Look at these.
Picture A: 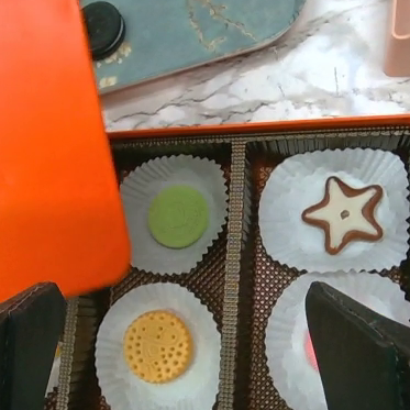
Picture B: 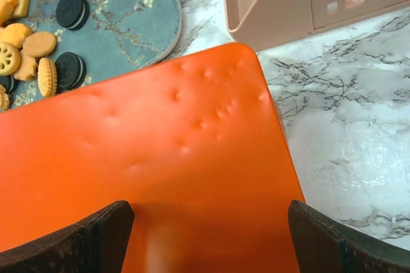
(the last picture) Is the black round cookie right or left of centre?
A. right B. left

B

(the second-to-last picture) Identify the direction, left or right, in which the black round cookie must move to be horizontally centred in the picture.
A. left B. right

B

